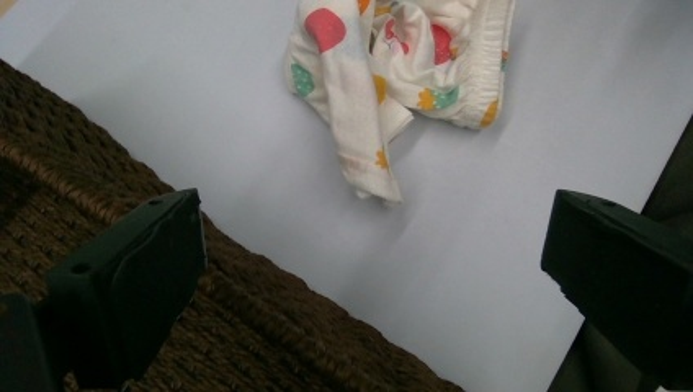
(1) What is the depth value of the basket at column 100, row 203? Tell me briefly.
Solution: Looks like 11.2 centimeters.
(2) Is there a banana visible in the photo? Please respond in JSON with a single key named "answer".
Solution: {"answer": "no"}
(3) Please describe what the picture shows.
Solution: A white fabric item with a colourful print lies on a pale surface beside a dark brown woven object, with two dark gripper fingers at the sides of the view.
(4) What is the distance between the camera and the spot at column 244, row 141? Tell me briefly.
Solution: Somewhere near 24.5 centimeters.
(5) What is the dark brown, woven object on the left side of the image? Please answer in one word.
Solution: Basket
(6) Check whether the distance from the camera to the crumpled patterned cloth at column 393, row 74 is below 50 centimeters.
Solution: yes
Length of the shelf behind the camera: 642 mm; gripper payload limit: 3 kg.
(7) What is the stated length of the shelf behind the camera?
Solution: The stated length of the shelf is 642 mm.
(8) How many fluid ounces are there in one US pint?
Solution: 16 US fluid ounces
